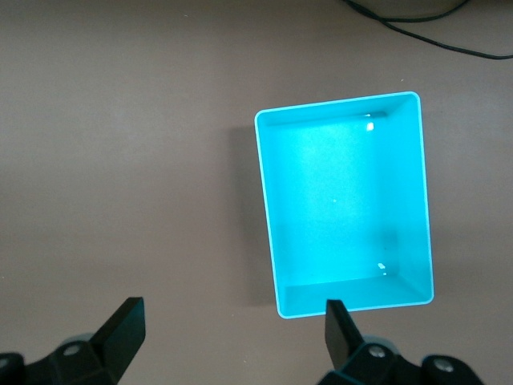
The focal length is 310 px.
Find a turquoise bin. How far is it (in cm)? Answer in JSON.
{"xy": [342, 168], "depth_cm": 55.3}
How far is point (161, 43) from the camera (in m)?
0.545
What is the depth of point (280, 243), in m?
0.571
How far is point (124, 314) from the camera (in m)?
0.130
